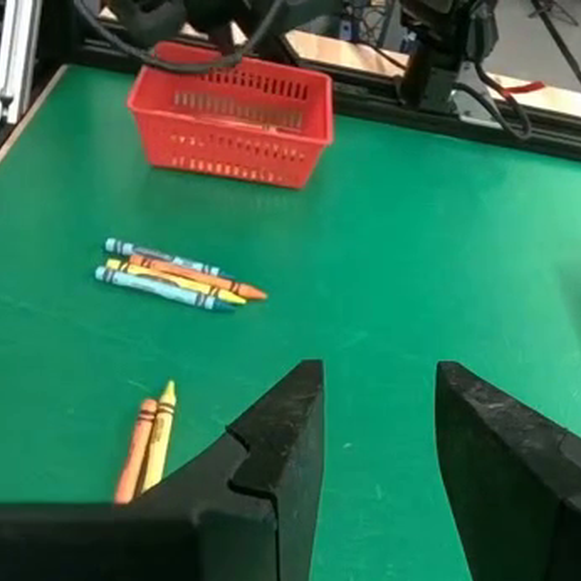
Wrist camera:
After going 10 cm forward, am I still short of the blue crayon at (162,287)? (Y/N)

Y

aim check on the orange-red crayon at (239,287), tolerance 4 cm
(Y/N)

N

Which way, and how far, should the hand shift sideways to be centered on the blue crayon at (162,287) (cm)?

12.4 to the left

I need the approach-axis distance from the fingertips to the orange-red crayon at (239,287). In cm, please. Leave out the unit.

24.7

